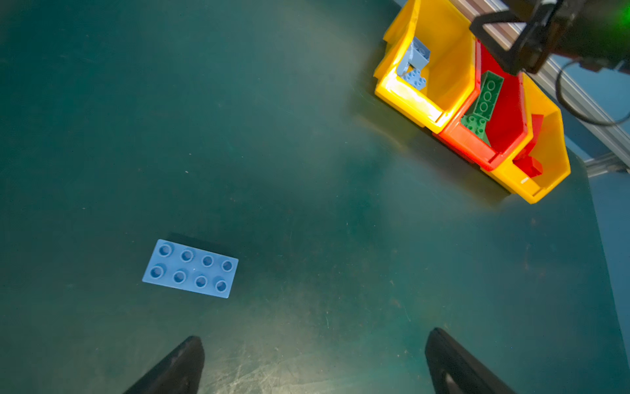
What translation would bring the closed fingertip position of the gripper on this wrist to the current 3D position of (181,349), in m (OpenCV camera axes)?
(-0.046, -0.005, -0.013)

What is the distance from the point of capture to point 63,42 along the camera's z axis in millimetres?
195

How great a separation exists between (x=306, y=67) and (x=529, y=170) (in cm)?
41.8

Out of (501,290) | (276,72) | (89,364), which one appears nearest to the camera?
(89,364)

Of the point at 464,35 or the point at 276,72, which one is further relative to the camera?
the point at 464,35

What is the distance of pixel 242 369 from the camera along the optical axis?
193 millimetres

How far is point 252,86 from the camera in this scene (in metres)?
0.26

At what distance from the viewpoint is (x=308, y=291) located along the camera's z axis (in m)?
0.23

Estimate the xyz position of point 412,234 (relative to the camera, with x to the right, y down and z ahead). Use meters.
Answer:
(0.144, 0.026, 0.307)

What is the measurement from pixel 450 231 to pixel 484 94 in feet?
0.69

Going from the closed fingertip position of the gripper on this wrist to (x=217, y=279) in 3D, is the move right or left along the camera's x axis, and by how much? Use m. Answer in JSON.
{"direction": "left", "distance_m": 0.077}

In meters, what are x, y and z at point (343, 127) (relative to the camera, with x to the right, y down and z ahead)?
(0.046, -0.111, 0.300)

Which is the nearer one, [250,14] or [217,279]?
[217,279]

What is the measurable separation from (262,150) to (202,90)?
0.08m

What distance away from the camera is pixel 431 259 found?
0.31m

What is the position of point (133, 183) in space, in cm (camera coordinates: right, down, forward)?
(-15.4, -2.6, 19.2)

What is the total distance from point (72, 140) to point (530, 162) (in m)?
0.61

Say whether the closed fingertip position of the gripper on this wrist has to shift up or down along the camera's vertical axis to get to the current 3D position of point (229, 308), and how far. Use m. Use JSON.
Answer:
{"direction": "down", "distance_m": 0.028}

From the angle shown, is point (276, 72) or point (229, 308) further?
point (276, 72)

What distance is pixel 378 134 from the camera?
1.062ft

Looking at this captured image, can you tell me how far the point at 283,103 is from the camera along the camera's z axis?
271 mm

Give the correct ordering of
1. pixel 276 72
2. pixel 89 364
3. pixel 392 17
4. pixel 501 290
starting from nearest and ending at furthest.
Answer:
pixel 89 364, pixel 276 72, pixel 501 290, pixel 392 17

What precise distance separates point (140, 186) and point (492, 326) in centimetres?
48.2

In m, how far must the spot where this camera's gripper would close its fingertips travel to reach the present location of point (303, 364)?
0.15

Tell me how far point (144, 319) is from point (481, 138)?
18.90 inches

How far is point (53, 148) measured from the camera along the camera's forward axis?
6.92 inches

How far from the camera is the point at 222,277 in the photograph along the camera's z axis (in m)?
0.19
